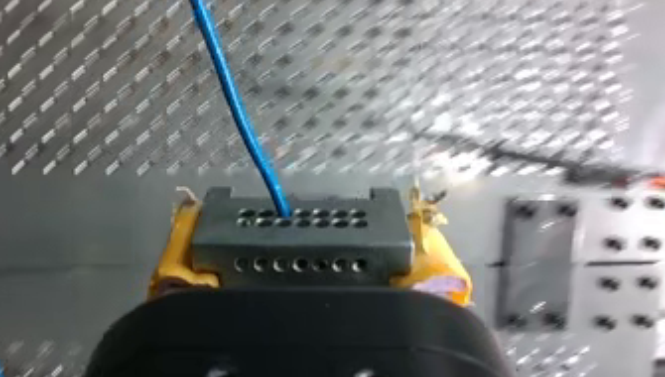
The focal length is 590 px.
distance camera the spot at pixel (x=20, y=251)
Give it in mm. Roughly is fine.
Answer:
390 millimeters
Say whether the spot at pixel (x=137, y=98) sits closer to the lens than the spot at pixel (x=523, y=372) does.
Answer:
yes
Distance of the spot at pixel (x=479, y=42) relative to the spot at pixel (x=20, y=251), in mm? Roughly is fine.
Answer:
341 millimeters
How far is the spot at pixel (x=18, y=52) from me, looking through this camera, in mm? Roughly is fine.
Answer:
370 millimeters
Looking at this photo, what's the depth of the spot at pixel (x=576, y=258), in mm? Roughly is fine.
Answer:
447 millimeters
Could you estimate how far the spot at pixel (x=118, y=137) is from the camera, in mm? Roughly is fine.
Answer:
388 millimeters
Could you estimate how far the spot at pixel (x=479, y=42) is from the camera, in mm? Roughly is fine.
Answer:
412 millimeters
